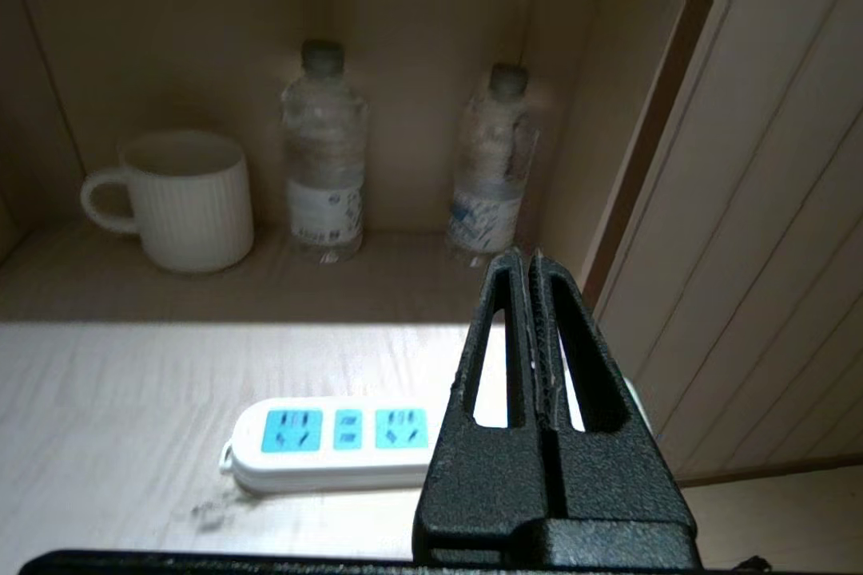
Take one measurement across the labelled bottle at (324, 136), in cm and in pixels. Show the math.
Physical span ≈ 20.5 cm
Opposite edges: (324, 41), (324, 263)
Apparent span = 263 - 41 = 222 px
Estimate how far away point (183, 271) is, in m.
0.464
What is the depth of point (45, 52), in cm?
40.7
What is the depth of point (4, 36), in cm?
40.0
